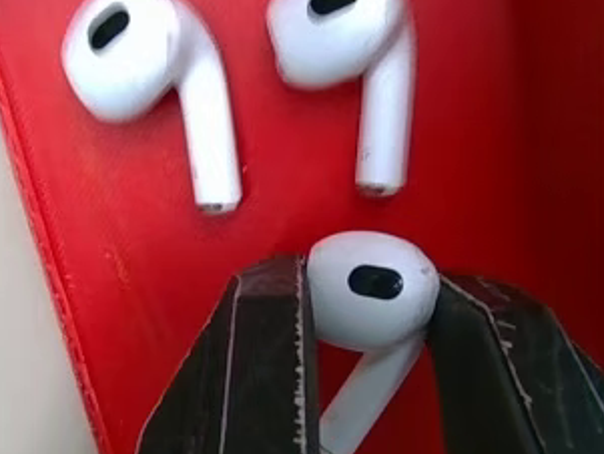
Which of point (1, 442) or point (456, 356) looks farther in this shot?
point (1, 442)

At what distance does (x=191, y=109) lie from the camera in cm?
10.1

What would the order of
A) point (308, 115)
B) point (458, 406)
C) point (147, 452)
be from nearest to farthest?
point (147, 452) → point (458, 406) → point (308, 115)

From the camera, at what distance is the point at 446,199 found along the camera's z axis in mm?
111

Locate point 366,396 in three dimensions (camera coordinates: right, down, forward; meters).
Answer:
(0.008, 0.022, 0.101)

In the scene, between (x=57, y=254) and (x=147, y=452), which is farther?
(x=57, y=254)

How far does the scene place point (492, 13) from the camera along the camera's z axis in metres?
0.106

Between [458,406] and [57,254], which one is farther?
[57,254]

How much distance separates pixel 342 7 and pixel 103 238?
0.045 m

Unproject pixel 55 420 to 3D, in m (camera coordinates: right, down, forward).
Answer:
(-0.036, 0.028, 0.115)

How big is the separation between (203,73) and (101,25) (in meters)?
0.013

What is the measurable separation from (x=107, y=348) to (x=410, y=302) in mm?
45

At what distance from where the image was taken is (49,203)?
108 millimetres

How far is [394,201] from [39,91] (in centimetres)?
5.0

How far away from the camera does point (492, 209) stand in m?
0.112

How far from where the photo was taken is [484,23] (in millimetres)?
106

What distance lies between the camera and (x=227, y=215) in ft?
0.360

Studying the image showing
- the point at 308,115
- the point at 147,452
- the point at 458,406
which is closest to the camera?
the point at 147,452

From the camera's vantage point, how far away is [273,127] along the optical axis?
0.354ft

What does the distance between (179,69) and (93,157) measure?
0.019 m

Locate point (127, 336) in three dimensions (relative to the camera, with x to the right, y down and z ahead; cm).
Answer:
(-2.5, 1.5, 11.2)

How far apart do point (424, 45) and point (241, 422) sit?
0.202 ft

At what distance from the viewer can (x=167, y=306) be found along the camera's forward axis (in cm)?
11.2
